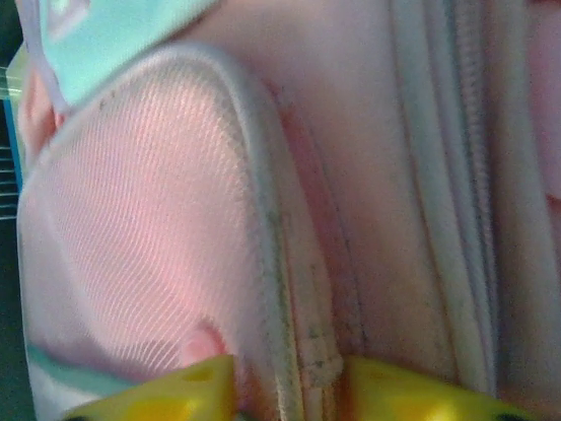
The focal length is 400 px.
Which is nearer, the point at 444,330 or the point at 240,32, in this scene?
the point at 444,330

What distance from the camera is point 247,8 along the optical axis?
0.11 meters

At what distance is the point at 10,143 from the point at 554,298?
29.40 inches

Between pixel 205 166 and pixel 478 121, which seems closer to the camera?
pixel 478 121

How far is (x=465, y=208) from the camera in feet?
0.26

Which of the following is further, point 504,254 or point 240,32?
point 240,32

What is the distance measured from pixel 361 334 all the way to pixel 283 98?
0.06 metres

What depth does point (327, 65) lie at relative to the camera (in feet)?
0.31

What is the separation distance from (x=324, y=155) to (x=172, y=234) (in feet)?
0.17

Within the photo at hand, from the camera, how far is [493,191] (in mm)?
82

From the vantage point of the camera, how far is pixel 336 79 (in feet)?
0.30

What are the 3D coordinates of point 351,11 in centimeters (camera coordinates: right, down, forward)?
(1.5, -4.3, 8.8)

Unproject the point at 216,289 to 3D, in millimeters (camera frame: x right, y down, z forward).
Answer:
(-17, 21, 104)

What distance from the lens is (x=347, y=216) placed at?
94 mm

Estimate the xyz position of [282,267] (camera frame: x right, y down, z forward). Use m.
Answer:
(0.000, 0.012, 0.086)

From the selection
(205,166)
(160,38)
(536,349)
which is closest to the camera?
(536,349)

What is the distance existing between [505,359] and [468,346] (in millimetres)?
11

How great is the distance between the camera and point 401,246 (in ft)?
0.28

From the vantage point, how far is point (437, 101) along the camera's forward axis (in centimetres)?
8.1

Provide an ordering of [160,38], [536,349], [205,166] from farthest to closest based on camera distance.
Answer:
1. [160,38]
2. [205,166]
3. [536,349]

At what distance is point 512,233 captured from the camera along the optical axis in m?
0.08

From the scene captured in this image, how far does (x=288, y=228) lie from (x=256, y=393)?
37 millimetres
